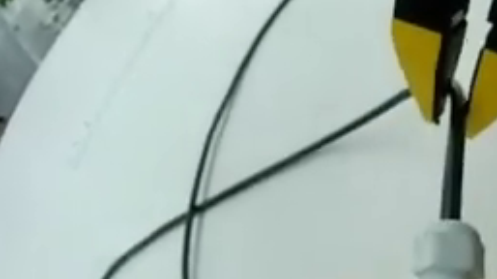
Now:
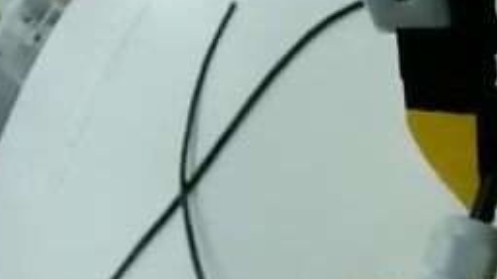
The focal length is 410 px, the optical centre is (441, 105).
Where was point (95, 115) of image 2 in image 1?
[114, 102]
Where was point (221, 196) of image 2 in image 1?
[238, 193]
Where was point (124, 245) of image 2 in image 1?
[135, 232]
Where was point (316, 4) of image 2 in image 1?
[338, 14]
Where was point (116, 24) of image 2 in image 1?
[141, 14]
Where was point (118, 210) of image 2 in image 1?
[131, 197]
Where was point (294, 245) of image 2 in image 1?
[309, 246]
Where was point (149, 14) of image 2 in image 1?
[175, 8]
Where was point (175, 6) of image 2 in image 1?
[201, 3]
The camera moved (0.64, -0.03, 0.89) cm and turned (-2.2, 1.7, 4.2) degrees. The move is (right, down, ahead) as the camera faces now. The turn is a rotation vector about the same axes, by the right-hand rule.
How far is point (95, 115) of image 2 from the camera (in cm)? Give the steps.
In image 1: (114, 102)
Lens distortion: too large to triangulate
Depth ≈ 38.2 cm
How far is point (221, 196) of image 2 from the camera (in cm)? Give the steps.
In image 1: (238, 193)
Lens distortion: too large to triangulate
Depth ≈ 26.1 cm
